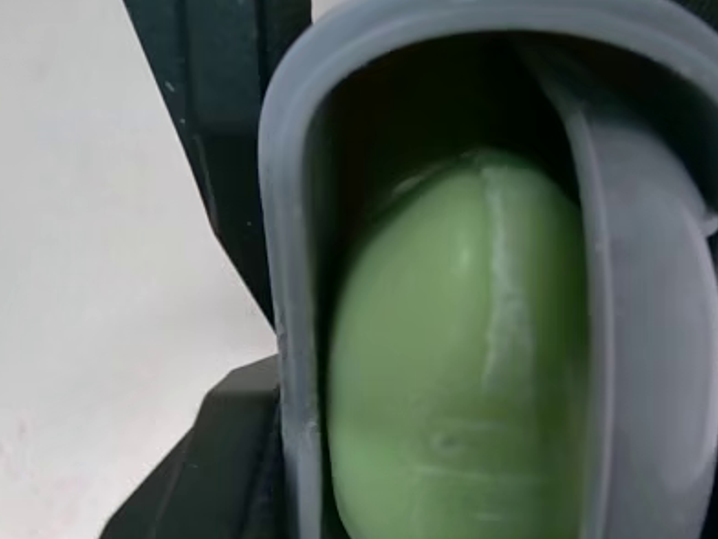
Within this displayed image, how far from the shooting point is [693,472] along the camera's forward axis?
55 mm

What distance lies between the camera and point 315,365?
0.210 feet

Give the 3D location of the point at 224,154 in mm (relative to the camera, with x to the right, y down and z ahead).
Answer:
(-12, -10, 66)

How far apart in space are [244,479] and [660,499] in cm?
3.4

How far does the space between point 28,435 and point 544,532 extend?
118mm

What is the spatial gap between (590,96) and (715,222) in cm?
1.6

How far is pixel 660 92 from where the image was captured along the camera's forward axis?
63 millimetres

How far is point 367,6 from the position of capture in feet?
0.187

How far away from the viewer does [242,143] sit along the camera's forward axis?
65 millimetres

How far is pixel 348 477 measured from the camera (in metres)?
0.062

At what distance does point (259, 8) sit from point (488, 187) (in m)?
0.026

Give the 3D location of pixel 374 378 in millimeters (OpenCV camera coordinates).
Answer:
(1, 9, 58)

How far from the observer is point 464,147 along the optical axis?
62 millimetres

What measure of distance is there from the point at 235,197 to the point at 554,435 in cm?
3.5

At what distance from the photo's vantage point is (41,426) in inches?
5.61

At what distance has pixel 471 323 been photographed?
0.176 ft

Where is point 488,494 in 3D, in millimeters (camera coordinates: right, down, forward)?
(10, 18, 57)
